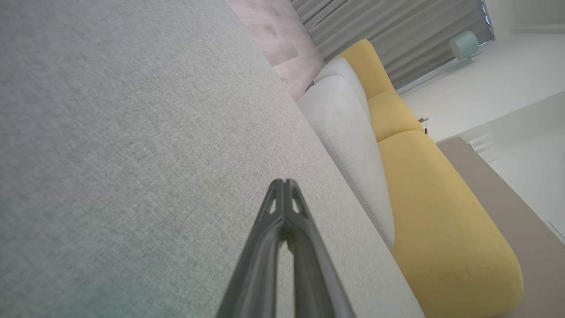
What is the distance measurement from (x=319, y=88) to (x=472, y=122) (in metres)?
1.415

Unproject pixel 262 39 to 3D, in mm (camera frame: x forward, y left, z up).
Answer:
(1475, 134, 892)

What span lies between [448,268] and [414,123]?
124.9 cm

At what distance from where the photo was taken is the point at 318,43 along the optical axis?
10.492 feet

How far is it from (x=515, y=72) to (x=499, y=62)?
431 mm

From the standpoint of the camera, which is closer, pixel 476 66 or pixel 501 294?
pixel 501 294

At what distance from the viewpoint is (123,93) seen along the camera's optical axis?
0.422 ft

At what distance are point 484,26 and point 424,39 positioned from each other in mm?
713

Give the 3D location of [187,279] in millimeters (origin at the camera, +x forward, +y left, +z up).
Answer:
(117, 52, -61)

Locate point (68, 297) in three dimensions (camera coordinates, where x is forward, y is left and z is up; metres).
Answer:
(0.081, 0.086, -0.052)

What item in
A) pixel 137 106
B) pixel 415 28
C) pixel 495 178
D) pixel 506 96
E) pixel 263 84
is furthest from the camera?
pixel 415 28

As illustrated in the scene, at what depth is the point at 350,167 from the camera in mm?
654

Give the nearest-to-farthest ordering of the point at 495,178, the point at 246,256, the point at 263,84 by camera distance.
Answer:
the point at 246,256
the point at 263,84
the point at 495,178

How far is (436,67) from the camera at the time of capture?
2.991 metres

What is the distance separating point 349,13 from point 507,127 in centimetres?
243.4

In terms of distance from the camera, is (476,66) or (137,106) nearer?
(137,106)

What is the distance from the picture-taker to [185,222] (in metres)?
0.128

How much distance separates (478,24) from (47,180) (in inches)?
162.04

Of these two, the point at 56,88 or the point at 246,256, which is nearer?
the point at 246,256

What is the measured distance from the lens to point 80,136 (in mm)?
103

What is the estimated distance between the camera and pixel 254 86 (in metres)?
0.267

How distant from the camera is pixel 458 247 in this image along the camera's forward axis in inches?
27.90

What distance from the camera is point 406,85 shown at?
3.165 meters
